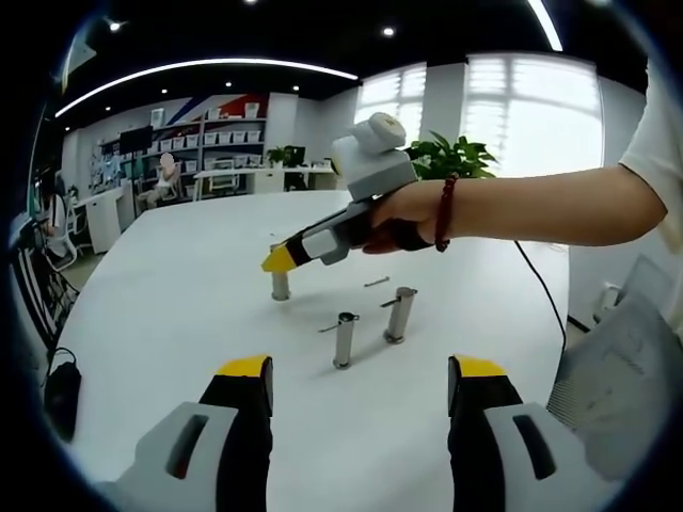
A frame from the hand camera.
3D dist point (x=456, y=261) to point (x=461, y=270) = 4.0 centimetres
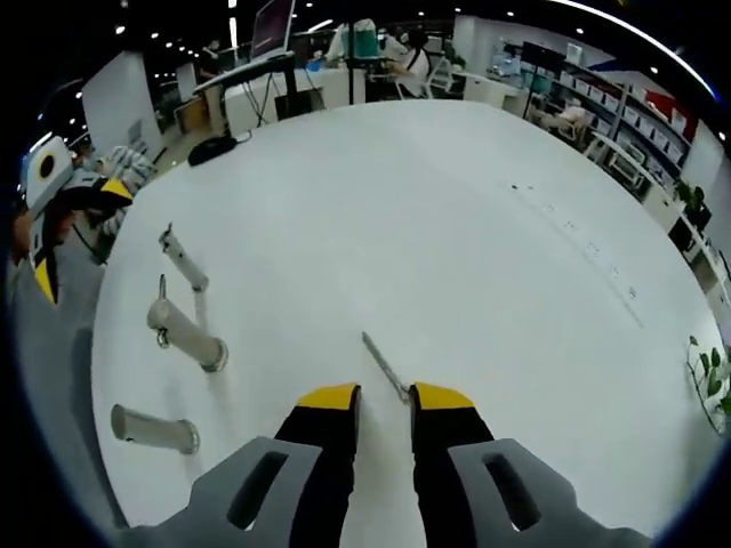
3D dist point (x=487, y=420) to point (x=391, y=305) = 10.2 centimetres
